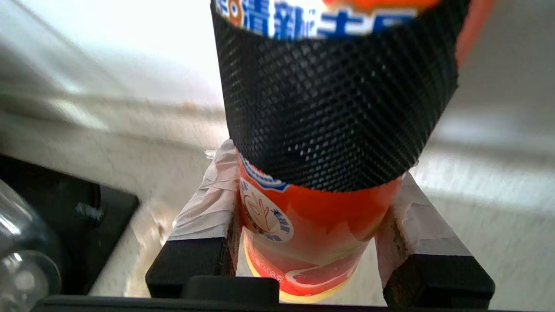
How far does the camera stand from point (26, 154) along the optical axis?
1.042 feet

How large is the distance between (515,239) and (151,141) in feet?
0.970

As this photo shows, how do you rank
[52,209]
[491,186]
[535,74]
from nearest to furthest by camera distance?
[535,74], [491,186], [52,209]

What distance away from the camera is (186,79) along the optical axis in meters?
0.205

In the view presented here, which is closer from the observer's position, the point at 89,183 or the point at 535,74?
the point at 535,74

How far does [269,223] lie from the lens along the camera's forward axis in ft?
0.298

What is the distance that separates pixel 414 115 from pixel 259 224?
0.059 m

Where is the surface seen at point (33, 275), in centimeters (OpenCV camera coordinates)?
(-16.4, 7.9, 18.7)

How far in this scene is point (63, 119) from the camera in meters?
0.326

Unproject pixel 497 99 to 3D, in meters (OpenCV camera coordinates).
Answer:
(0.120, -0.032, 0.152)

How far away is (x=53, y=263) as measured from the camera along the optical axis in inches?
8.01

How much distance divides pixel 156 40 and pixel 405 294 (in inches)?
7.59

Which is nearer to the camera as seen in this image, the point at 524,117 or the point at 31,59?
the point at 524,117

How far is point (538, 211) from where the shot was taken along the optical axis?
0.539 feet

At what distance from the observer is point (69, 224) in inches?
9.47

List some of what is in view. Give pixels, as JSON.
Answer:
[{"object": "clear glass jug", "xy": [22, 251]}, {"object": "orange bottle", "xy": [312, 225]}]

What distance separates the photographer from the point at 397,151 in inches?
2.65

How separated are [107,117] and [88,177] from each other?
6.2 cm
